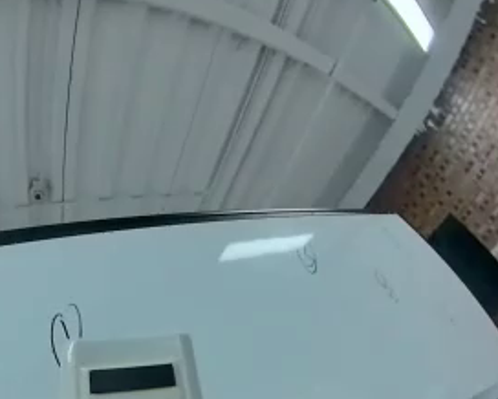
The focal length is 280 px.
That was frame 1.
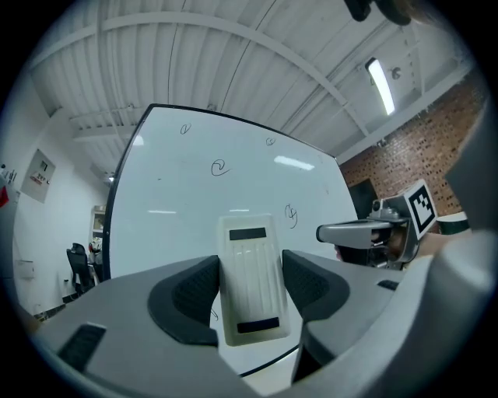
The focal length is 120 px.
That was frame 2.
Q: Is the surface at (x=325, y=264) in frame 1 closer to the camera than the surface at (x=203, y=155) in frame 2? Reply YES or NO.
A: NO
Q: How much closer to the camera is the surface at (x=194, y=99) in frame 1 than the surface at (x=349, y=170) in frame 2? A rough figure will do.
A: 2 feet
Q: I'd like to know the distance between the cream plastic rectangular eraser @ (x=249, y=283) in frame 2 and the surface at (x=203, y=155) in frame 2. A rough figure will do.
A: approximately 1 foot
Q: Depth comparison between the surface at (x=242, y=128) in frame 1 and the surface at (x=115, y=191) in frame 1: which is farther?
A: the surface at (x=242, y=128) in frame 1
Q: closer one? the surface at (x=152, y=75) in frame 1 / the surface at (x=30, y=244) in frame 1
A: the surface at (x=30, y=244) in frame 1
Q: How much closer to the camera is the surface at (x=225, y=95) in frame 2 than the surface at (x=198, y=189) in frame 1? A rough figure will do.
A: 3 feet
